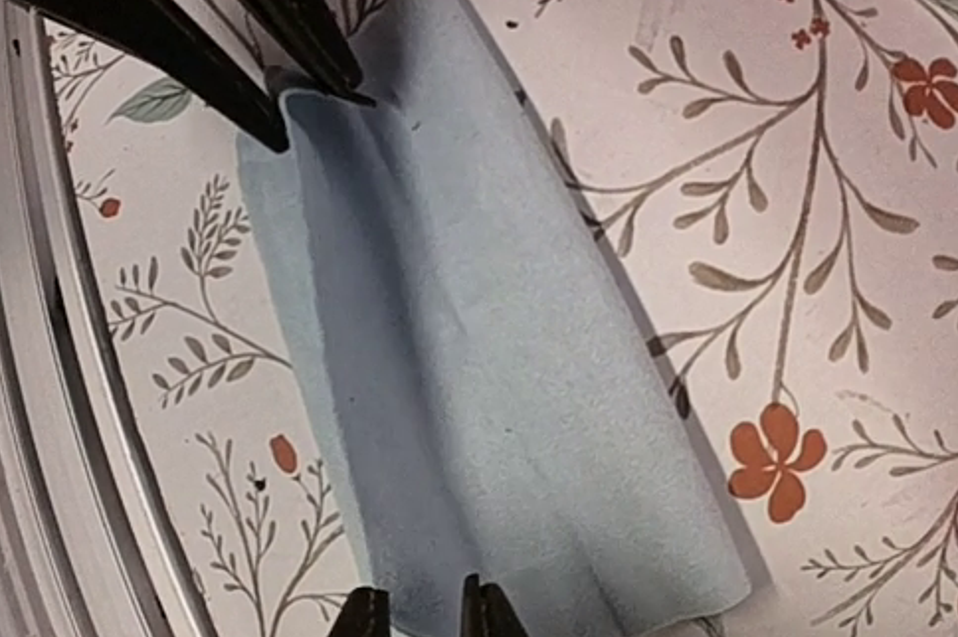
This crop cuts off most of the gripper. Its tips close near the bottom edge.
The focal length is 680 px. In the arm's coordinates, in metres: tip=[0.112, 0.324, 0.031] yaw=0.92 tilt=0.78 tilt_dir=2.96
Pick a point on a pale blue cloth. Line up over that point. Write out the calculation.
Pale blue cloth: at (501, 438)
Going straight down, the gripper lands at: (423, 612)
Gap right in the image ≈ 0.006 m
Gap up in the image ≈ 0.027 m
Image right, in the arm's axes = (cos(yaw), sin(yaw)) = (cos(0.92), sin(0.92)) = (0.606, 0.796)
Image up, in the arm's axes = (-sin(yaw), cos(yaw)) = (-0.796, 0.606)
Move = gap right * image right + gap up * image up = 0.006 * (0.606, 0.796) + 0.027 * (-0.796, 0.606) = (-0.018, 0.021) m
New position = tip + move = (0.112, 0.324) + (-0.018, 0.021) = (0.094, 0.345) m
Length of the move = sqrt((-0.018)^2 + 0.021^2) = 0.028 m
Lined up to begin with (within 0.02 m)? 0.028 >= 0.02, so no
